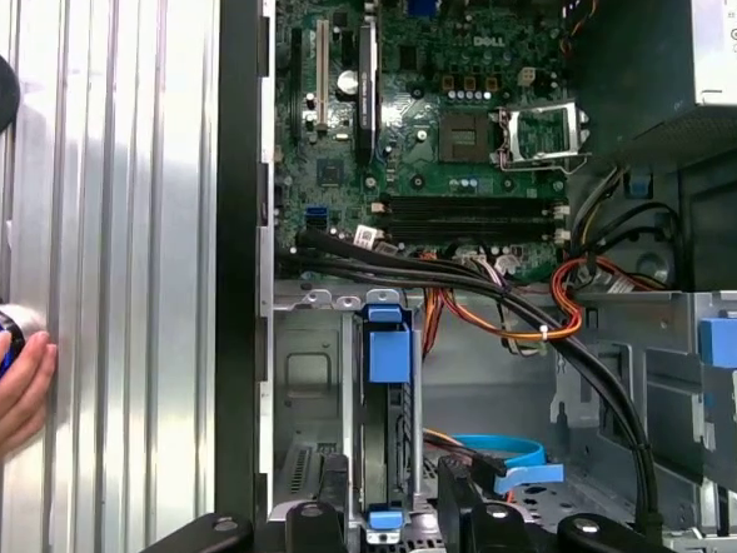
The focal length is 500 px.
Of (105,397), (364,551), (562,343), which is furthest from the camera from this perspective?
(105,397)

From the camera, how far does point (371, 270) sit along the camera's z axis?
328 mm

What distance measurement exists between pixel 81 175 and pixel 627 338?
43.4 centimetres

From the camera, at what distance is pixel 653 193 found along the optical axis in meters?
0.429

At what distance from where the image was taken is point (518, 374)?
16.63 inches

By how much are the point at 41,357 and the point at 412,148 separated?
339mm

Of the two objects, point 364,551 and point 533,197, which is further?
point 533,197

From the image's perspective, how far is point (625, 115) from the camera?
0.342m

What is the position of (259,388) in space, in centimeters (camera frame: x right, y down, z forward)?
(-5.3, 5.5, 24.1)

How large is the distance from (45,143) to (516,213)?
39.2cm

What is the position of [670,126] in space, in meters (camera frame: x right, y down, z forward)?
(0.191, -0.095, 0.311)

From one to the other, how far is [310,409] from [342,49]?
0.295 m

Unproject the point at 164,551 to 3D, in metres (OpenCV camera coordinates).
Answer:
(-0.039, 0.053, 0.093)

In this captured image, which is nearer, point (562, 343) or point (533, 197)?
point (562, 343)

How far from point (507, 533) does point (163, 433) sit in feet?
1.201

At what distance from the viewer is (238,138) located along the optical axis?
241 mm

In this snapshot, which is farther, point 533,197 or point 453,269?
point 533,197

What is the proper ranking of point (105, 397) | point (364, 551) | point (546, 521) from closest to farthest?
point (364, 551) → point (546, 521) → point (105, 397)

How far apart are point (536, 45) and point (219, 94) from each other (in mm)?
297

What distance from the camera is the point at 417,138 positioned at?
40.7cm

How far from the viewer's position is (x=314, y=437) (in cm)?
40.2

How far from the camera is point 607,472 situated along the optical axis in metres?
0.354

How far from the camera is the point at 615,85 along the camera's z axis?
353mm
